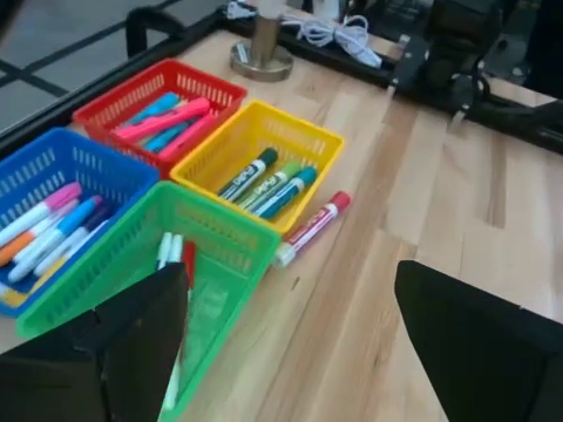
(1) Next: point <465, 115> or point <221, 270>, which is closer to the camera?
Solution: Point <221, 270>.
(2) Quick one: depth of point <303, 233>, in m? Round it.
Solution: 0.36 m.
(3) what depth is the blue basket at <14, 211> at
Measure in m. Round it.
Solution: 0.31 m.
(4) From the camera's point of view, is point <161, 272> or point <38, 239> farther away?
Solution: Point <38, 239>.
(5) Can you tell how far point <142, 307> is from the camera, in m? Round it.
Solution: 0.07 m.
(6) Along the viewing direction, how far away is point <167, 190>, in m? Round it.
Solution: 0.31 m.
